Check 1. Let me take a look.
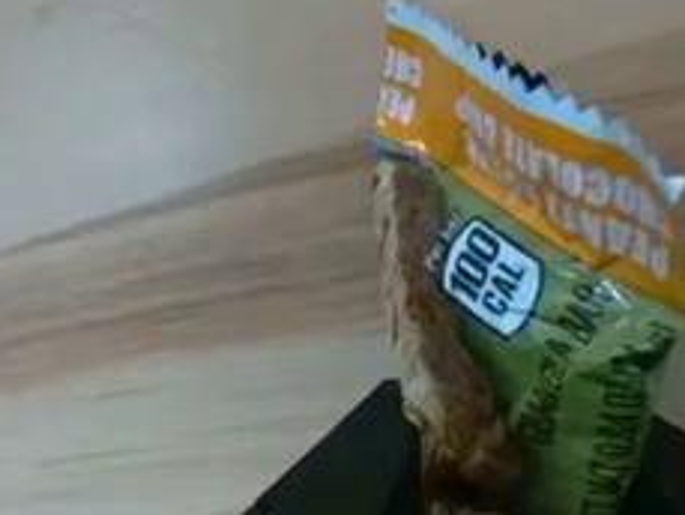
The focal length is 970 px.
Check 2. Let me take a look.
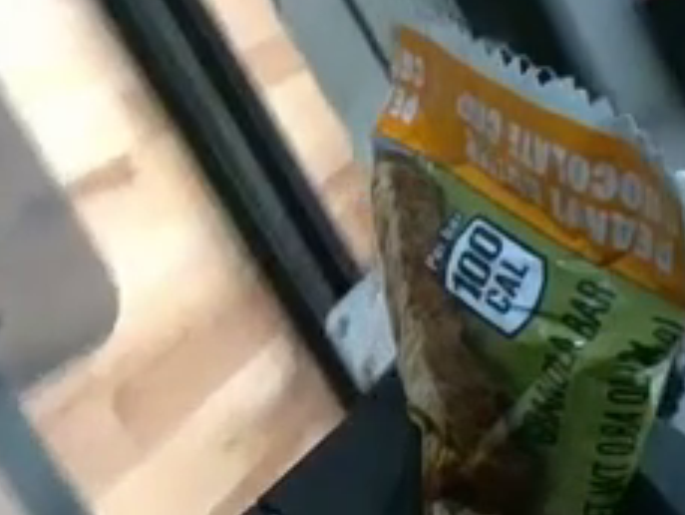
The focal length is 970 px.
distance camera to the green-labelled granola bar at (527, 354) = 81 millimetres
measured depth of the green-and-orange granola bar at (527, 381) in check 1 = 80 millimetres
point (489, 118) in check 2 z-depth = 83 millimetres
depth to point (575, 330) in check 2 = 79 millimetres
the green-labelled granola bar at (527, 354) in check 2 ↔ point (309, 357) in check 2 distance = 509 millimetres
